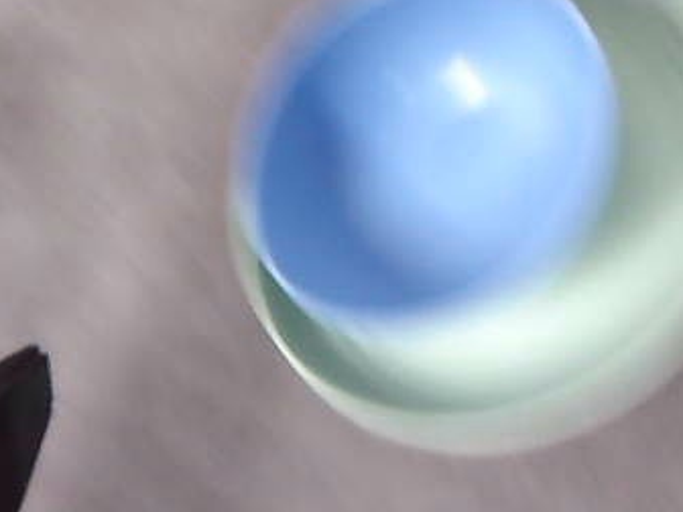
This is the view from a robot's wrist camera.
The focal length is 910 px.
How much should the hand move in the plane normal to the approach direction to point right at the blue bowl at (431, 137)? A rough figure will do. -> The in-plane displacement from the gripper axis to the blue bowl at (431, 137) amounts to 0.02 metres to the right and 0.05 metres down.
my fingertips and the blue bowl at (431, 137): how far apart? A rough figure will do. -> The gap between the jaw tips and the blue bowl at (431, 137) is about 0.24 metres.
